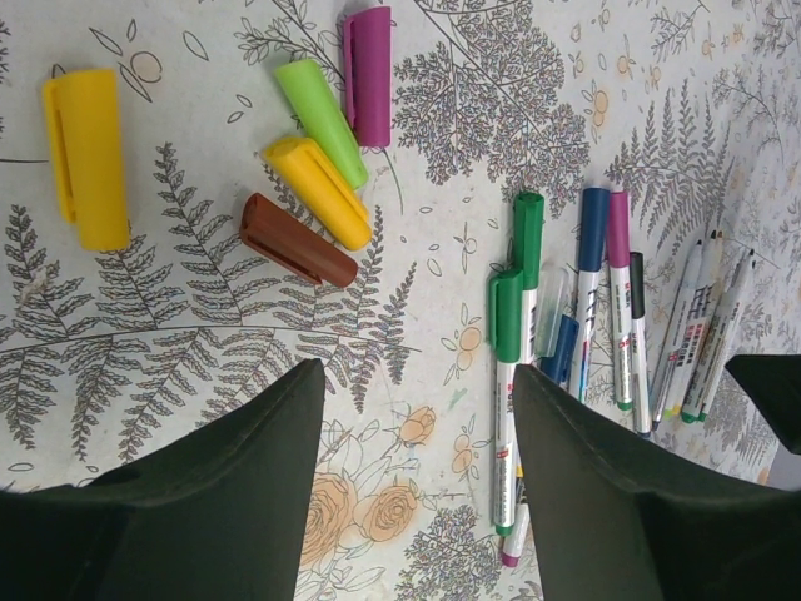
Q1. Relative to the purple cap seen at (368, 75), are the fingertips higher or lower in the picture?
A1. lower

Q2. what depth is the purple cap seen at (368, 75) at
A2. 16.5 cm

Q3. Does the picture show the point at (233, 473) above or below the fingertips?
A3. below

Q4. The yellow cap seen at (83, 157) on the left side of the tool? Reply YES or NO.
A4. YES

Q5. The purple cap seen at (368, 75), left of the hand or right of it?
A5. left

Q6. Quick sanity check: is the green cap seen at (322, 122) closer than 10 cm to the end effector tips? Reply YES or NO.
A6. YES

